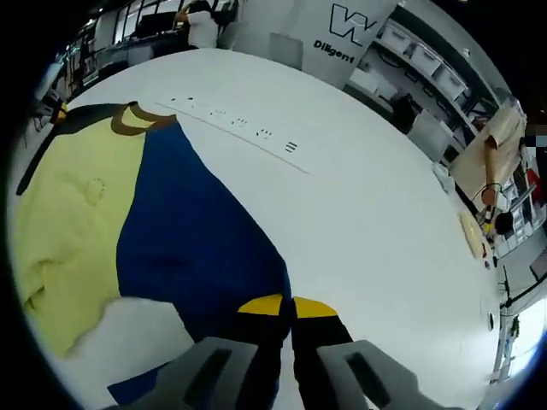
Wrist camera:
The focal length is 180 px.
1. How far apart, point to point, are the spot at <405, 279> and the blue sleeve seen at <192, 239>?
About 24.5 centimetres.
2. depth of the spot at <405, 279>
About 18.5 centimetres.
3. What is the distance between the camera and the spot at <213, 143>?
About 19.4 centimetres.
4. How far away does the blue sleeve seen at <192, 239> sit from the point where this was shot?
About 12.5 centimetres.
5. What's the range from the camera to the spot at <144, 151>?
About 15.0 centimetres.
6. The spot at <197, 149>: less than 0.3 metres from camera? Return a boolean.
True
